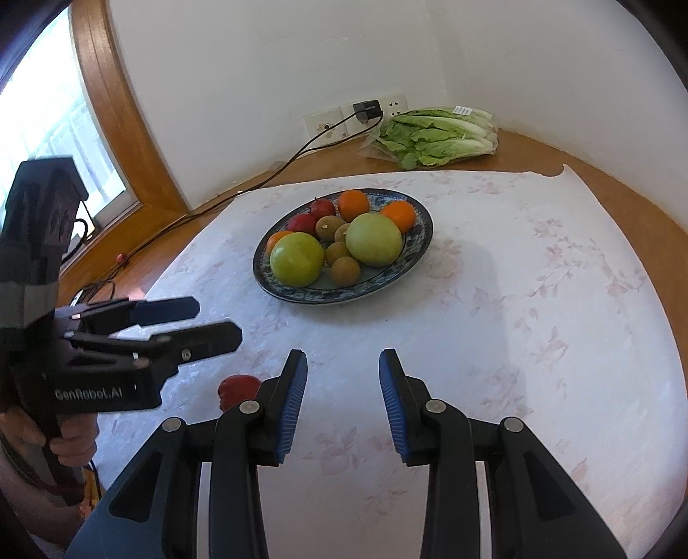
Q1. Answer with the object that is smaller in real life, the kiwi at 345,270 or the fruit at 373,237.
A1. The kiwi

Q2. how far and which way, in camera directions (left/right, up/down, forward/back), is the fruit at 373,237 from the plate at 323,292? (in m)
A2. Right 0.039m, up 0.042m, back 0.017m

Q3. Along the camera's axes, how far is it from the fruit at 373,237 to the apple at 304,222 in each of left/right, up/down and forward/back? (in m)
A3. Left 0.062m, up 0.028m, forward 0.060m

